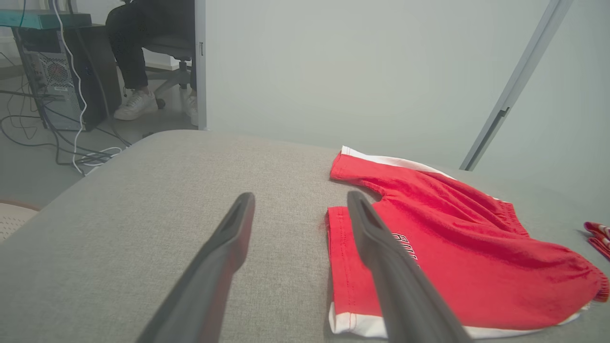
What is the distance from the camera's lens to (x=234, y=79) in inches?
28.21

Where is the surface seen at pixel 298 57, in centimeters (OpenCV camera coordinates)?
(-1.9, -36.3, 68.0)

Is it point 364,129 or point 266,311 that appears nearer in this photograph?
point 266,311

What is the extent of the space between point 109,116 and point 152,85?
0.510m

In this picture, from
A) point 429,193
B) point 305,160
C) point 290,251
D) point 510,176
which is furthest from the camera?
point 510,176

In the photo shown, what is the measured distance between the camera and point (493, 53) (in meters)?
0.679

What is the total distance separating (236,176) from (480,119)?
866mm

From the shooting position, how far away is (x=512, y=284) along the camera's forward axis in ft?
0.797

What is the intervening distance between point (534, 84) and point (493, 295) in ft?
2.839

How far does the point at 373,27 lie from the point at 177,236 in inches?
27.81

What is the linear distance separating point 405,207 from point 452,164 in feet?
2.378

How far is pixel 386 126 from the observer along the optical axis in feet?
2.637

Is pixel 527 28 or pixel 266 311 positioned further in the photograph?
pixel 527 28

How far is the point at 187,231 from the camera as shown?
246 mm

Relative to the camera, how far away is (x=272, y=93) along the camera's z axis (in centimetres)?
73.9

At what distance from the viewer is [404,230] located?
285 mm

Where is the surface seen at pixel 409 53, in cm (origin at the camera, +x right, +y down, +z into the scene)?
(30.7, -37.8, 67.8)

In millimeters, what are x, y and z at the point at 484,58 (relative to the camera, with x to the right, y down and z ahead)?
(546, -373, 688)

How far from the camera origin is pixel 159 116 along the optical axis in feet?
5.248

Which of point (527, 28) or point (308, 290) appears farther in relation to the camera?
point (527, 28)

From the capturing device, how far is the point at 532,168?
2.971ft

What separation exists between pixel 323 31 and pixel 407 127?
16.28 inches

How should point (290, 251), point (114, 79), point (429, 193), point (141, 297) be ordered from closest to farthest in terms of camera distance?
1. point (141, 297)
2. point (290, 251)
3. point (429, 193)
4. point (114, 79)
